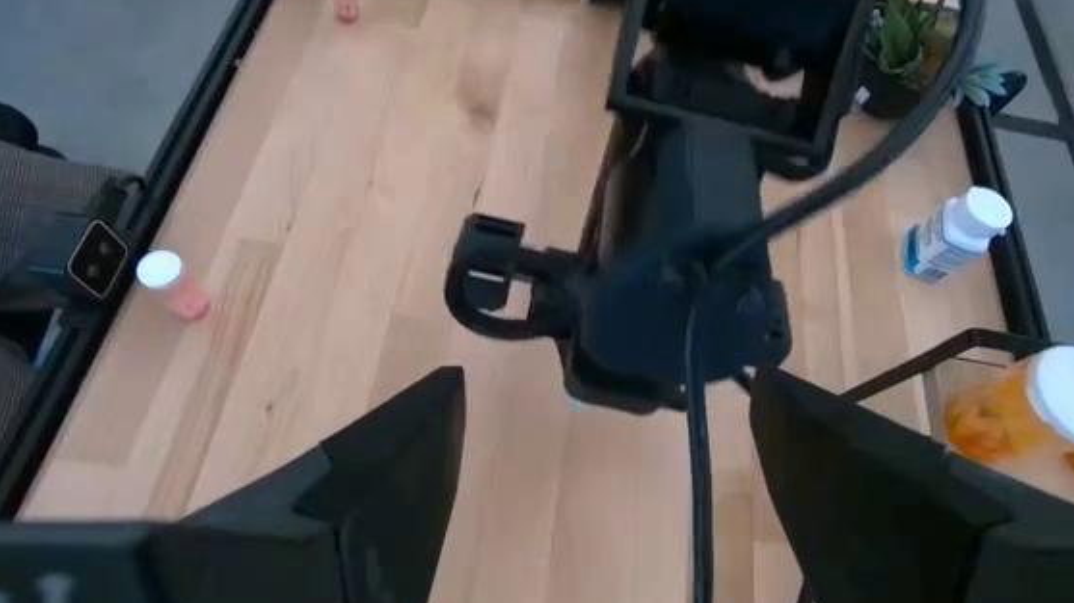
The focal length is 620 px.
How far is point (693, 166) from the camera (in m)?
0.192
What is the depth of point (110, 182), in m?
0.445
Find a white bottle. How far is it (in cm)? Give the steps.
Location: (949, 237)
Edge pixels: (936, 210), (973, 258)
Span in the image = √((973 − 936)² + (258 − 210)²) = 61 px
Actual span ≈ 4.9 cm
Distance from the camera = focal length × actual span ÷ span in the image = 620 × 4.9 ÷ 61 = 49.8 cm
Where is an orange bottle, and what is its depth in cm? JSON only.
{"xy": [1057, 405], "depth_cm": 27.0}
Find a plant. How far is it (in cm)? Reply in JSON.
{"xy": [907, 18], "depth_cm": 56.3}
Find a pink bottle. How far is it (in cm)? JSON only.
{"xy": [166, 278], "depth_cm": 39.6}
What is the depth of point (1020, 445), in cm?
30.1
